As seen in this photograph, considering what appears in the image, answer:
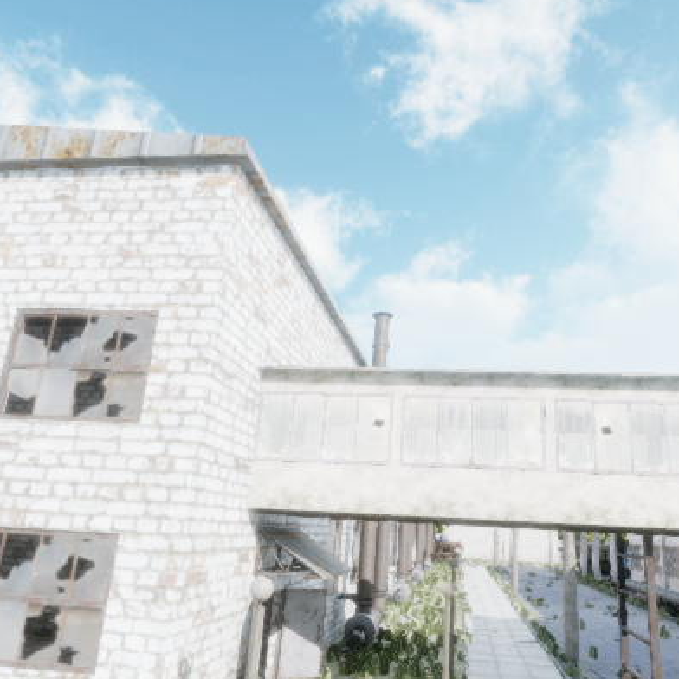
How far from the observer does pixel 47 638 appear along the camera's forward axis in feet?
58.3

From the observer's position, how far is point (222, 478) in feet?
35.1

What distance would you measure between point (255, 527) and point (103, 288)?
19.2 ft

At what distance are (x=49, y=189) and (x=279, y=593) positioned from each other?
1074 cm

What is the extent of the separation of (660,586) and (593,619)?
44.7 ft

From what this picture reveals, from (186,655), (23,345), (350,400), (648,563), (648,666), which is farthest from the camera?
(23,345)

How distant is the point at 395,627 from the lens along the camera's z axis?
22651 mm

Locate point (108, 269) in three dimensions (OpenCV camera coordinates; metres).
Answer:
(-4.35, -1.28, 11.30)

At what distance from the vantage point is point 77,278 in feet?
37.3

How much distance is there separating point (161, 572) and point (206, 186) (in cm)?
717

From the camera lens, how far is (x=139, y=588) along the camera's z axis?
9.08 metres

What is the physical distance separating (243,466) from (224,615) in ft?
9.41

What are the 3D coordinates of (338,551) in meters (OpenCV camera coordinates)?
(0.04, 8.32, 21.16)

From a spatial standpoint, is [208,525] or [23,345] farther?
[23,345]

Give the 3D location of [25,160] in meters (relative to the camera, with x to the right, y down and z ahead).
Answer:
(-6.24, -3.54, 12.25)

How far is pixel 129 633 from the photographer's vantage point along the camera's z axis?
8876 mm

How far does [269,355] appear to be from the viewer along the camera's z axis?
13.2m

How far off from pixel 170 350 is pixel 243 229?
2.97m

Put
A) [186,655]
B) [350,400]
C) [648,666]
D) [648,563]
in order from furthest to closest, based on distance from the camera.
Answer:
[648,666]
[350,400]
[648,563]
[186,655]

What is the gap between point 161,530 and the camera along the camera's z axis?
9320mm

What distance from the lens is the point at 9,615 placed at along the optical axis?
1908cm

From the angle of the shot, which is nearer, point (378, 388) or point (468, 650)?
point (378, 388)
